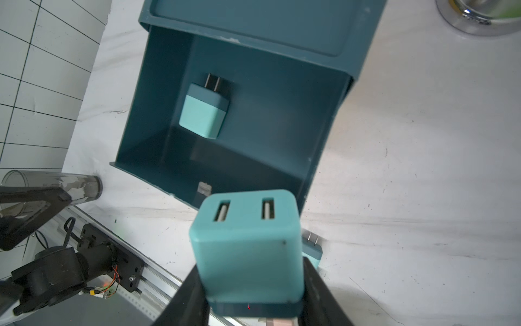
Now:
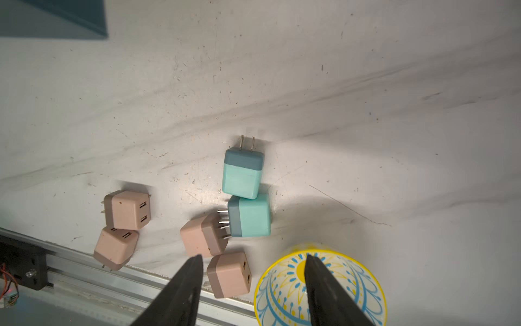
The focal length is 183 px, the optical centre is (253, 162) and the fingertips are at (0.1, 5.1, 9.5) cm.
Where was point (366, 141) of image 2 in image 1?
[393, 259]
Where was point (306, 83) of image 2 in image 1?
[356, 211]
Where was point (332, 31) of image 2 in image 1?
[378, 187]
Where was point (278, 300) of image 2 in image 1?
out of view
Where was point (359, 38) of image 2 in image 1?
[395, 196]
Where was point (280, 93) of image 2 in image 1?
[338, 212]
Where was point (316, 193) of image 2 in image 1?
[353, 284]
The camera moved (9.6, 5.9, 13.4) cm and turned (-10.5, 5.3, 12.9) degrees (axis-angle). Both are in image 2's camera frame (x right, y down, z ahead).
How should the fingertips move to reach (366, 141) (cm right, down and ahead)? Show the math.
In image 1: (393, 259)
Lens distortion: small, but non-square pixels can throw off triangulation
Estimated depth ≈ 19.5 cm
Right of the camera = (x - centre x) × depth / focal length = (366 - 253) × 19.5 / 183 = 12.0 cm
Down from the camera = (y - centre y) × depth / focal length = (141 - 162) × 19.5 / 183 = -2.2 cm
From the fingertips = (right, down, depth) - fingertips = (12.0, -2.2, 19.5) - (0.1, 5.1, 9.5) = (11.9, -7.3, 10.0) cm
Would closing now pinch that exact spot? no
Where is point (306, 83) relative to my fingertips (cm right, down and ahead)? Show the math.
In image 1: (356, 211)
Lens distortion: small, but non-square pixels can throw off triangulation
Estimated depth ≈ 19.4 cm
Right of the camera ≈ 5.6 cm
Down from the camera ≈ -7.9 cm
From the fingertips = (right, down, depth) - fingertips = (5.6, -7.9, 19.4) - (0.1, 5.1, 9.5) = (5.5, -13.0, 9.9) cm
Would closing now pinch that exact spot? no
